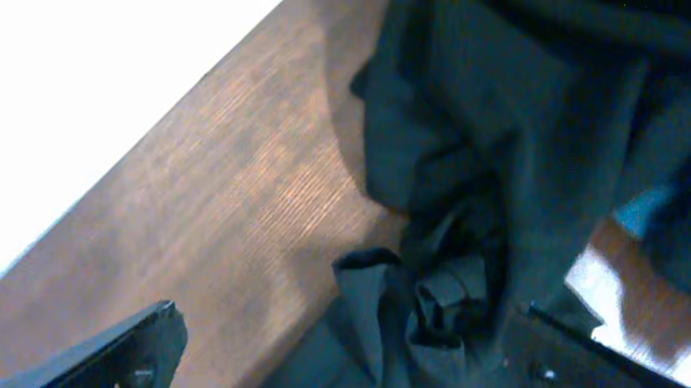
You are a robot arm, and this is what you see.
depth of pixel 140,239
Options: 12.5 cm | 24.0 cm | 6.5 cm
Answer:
24.0 cm
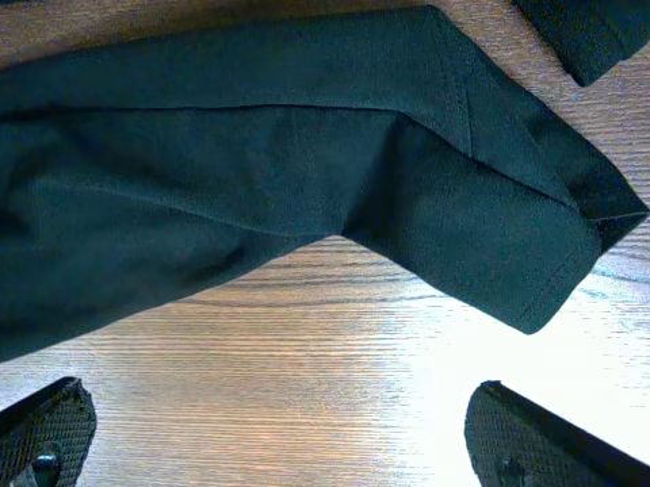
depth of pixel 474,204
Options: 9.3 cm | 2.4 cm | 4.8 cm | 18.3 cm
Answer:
18.3 cm
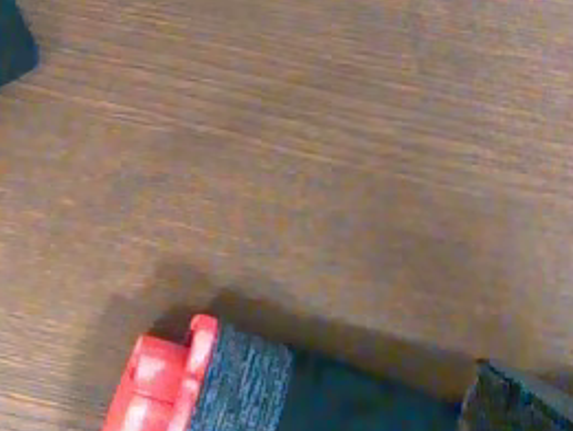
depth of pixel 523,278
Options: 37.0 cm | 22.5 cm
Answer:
37.0 cm
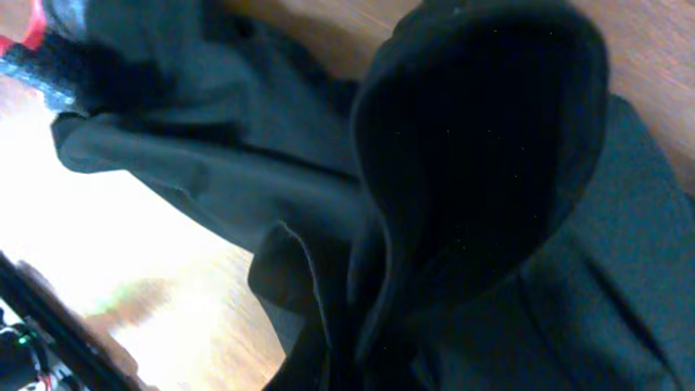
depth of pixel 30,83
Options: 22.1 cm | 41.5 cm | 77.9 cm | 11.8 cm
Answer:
22.1 cm
